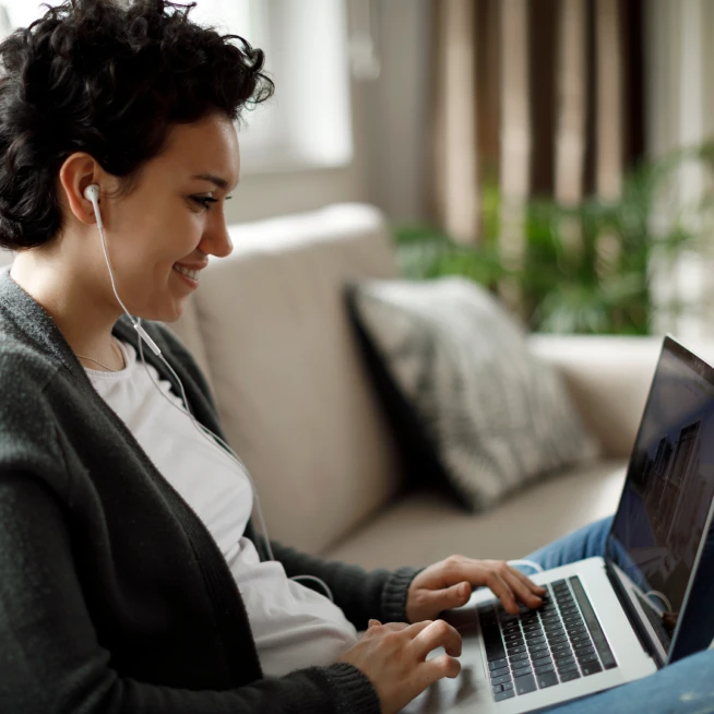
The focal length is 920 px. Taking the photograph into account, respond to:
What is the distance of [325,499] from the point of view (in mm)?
1541

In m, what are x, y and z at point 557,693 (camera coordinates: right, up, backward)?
(0.18, -0.30, -0.83)

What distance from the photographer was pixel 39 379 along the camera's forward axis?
78 centimetres

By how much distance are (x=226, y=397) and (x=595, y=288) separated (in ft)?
5.31

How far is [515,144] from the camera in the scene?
288 cm

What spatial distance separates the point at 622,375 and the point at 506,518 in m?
0.56

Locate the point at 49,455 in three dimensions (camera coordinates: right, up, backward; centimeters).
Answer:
(-24, -8, -72)

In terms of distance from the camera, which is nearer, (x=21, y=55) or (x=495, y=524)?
(x=21, y=55)

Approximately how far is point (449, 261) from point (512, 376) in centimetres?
78

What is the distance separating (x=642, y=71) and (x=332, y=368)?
2007 mm

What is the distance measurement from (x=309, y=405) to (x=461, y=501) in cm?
37

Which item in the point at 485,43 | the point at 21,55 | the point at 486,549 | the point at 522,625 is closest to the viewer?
the point at 21,55

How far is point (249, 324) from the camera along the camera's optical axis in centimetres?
148

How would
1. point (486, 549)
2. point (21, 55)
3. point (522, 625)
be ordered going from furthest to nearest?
1. point (486, 549)
2. point (522, 625)
3. point (21, 55)

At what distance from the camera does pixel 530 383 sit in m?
1.87

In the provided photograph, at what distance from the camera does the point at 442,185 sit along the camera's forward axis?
9.54 feet

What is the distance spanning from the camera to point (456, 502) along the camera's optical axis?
1742 mm

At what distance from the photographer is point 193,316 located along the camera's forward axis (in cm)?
140

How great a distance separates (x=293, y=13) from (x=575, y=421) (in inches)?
56.1

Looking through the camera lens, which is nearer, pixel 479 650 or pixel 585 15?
pixel 479 650

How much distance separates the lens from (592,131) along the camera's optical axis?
119 inches

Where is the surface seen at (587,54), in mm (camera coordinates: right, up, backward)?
(743, 975, -2947)
